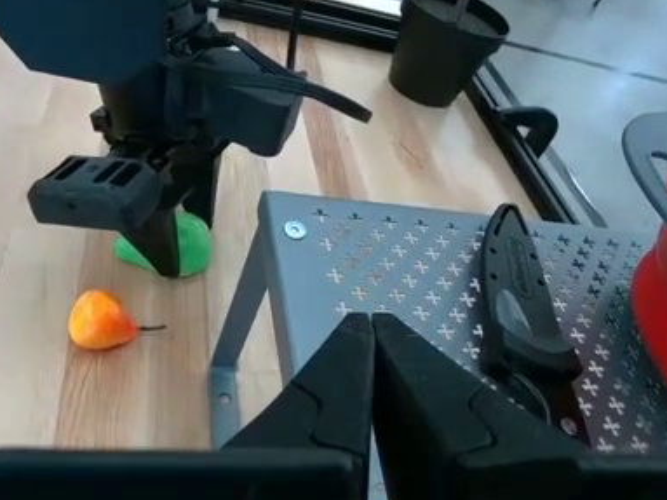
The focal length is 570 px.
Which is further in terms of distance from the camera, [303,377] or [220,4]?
[220,4]

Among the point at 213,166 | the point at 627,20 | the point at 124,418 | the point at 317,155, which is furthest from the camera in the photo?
the point at 627,20

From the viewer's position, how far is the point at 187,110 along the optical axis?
0.973 feet

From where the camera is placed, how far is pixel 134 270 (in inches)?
14.01

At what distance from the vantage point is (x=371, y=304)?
0.701 ft

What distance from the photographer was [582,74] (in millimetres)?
3433

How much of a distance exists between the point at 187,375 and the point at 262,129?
0.471ft

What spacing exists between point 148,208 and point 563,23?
14.440ft

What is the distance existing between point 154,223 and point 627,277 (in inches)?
9.65

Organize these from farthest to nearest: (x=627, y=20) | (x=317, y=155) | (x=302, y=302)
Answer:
(x=627, y=20) > (x=317, y=155) > (x=302, y=302)

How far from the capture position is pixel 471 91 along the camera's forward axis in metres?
0.69

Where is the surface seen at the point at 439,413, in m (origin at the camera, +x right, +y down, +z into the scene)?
(0.012, 0.019, 0.067)

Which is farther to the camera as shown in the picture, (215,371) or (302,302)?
(215,371)

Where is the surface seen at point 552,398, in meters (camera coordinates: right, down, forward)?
(0.074, 0.050, 0.193)

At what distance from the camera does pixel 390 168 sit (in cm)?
53.1

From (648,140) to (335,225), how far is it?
119 millimetres

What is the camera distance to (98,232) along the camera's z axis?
36.7cm

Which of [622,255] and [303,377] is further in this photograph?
[622,255]

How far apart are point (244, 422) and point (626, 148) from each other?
229mm

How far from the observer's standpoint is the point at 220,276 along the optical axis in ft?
1.24

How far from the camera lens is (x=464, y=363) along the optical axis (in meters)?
0.21

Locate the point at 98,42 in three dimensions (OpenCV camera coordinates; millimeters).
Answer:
(-86, -75, 201)

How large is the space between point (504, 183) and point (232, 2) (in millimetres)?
360
